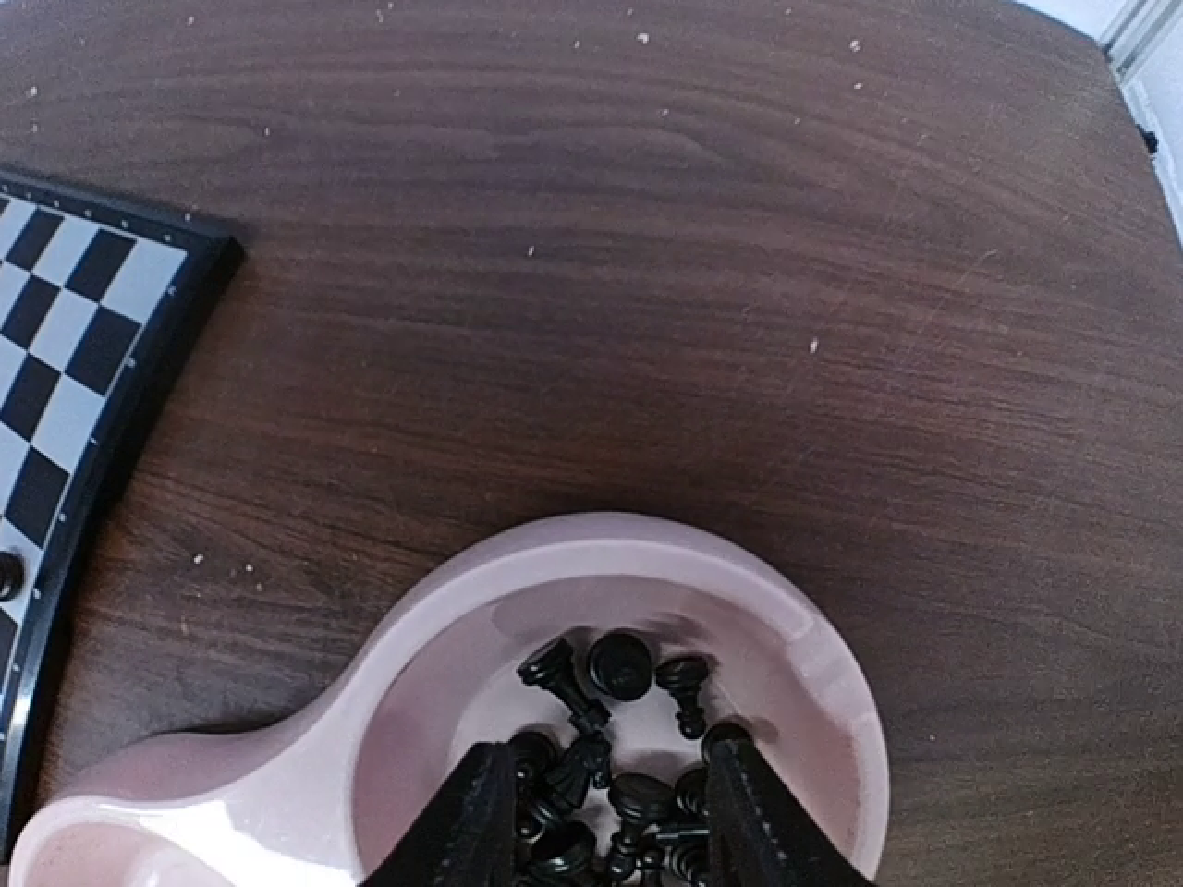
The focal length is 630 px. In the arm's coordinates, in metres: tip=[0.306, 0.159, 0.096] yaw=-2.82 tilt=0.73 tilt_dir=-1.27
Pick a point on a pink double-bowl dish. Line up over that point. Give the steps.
Pink double-bowl dish: at (305, 799)
Spot straight below the gripper: (606, 716)
Offset right in the picture: about -0.072 m
Offset up in the picture: about -0.019 m
Picture right, in the arm's axes = (cos(yaw), sin(yaw)) = (cos(-2.82), sin(-2.82)) = (-0.949, -0.316)
Picture up, in the arm's axes = (-sin(yaw), cos(yaw)) = (0.316, -0.949)
Move = offset right * picture right + offset up * picture up = -0.072 * (-0.949, -0.316) + (-0.019) * (0.316, -0.949) = (0.062, 0.041) m
Target = tip + move = (0.306, 0.159) + (0.062, 0.041) = (0.368, 0.200) m
Length of the move = sqrt(0.062^2 + 0.041^2) = 0.074 m
Already lined up (within 0.02 m)? 0.074 >= 0.02, so no
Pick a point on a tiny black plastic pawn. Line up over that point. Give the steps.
Tiny black plastic pawn: at (679, 675)
Spot straight below the gripper: (606, 716)
Offset right in the picture: about 0.020 m
Offset up in the picture: about 0.012 m
Picture right, in the arm's axes = (cos(yaw), sin(yaw)) = (cos(-2.82), sin(-2.82)) = (-0.949, -0.316)
Picture up, in the arm's axes = (-sin(yaw), cos(yaw)) = (0.316, -0.949)
Move = offset right * picture right + offset up * picture up = 0.020 * (-0.949, -0.316) + 0.012 * (0.316, -0.949) = (-0.015, -0.018) m
Target = tip + move = (0.306, 0.159) + (-0.015, -0.018) = (0.291, 0.141) m
Length of the move = sqrt((-0.015)^2 + (-0.018)^2) = 0.023 m
Already lined up (within 0.02 m)? 0.023 >= 0.02, so no
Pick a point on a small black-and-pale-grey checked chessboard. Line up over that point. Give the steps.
Small black-and-pale-grey checked chessboard: at (108, 281)
Spot straight below the gripper: (606, 716)
Offset right in the picture: about -0.201 m
Offset up in the picture: about 0.148 m
Picture right, in the arm's axes = (cos(yaw), sin(yaw)) = (cos(-2.82), sin(-2.82)) = (-0.949, -0.316)
Picture up, in the arm's axes = (-sin(yaw), cos(yaw)) = (0.316, -0.949)
Move = offset right * picture right + offset up * picture up = -0.201 * (-0.949, -0.316) + 0.148 * (0.316, -0.949) = (0.238, -0.077) m
Target = tip + move = (0.306, 0.159) + (0.238, -0.077) = (0.544, 0.082) m
Length of the move = sqrt(0.238^2 + (-0.077)^2) = 0.250 m
Already lined up (within 0.02 m)? 0.250 >= 0.02, so no
